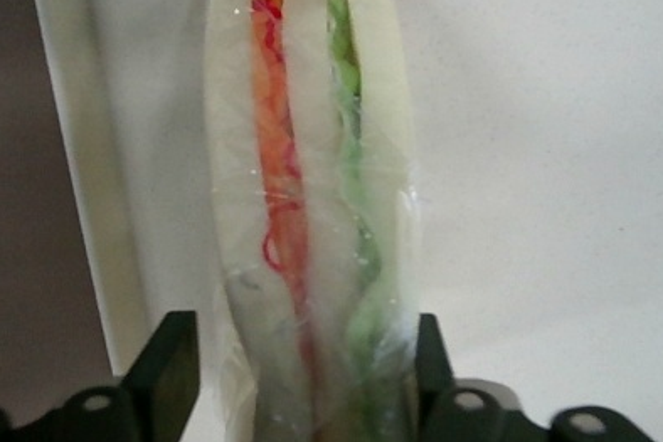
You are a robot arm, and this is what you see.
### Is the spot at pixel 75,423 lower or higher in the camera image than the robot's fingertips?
lower

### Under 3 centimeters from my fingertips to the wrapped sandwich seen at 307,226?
nope

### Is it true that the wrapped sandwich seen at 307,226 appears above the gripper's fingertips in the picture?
yep

